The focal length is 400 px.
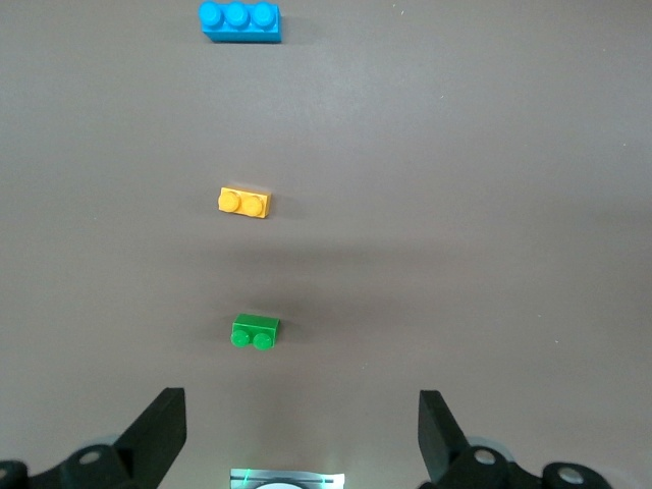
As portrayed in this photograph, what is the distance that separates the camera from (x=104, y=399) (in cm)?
64.6

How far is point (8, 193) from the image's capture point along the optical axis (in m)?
0.566

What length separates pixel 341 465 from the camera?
67.7 centimetres

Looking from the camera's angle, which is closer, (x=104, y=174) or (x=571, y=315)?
(x=104, y=174)

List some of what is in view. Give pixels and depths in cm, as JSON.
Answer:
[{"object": "green two-stud brick", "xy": [255, 332], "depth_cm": 57.2}, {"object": "yellow block", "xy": [245, 203], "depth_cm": 52.9}, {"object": "blue three-stud brick", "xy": [240, 20], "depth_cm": 46.9}]

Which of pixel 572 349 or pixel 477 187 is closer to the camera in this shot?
pixel 477 187

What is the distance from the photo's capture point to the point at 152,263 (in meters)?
0.591

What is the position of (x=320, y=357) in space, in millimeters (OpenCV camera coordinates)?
(-14, 172, 628)

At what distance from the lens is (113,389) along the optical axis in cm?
64.2

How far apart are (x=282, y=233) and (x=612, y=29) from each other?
0.520 metres

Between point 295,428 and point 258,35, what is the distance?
0.595 m

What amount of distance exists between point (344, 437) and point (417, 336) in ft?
0.712

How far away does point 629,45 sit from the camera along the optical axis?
52.1cm

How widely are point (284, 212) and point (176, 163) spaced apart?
16.7 cm

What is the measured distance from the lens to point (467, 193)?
56.6 cm

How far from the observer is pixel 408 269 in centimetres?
59.3

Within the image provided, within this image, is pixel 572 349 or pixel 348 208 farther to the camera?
pixel 572 349

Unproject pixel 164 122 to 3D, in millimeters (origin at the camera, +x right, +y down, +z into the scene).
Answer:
(-228, -175, 544)
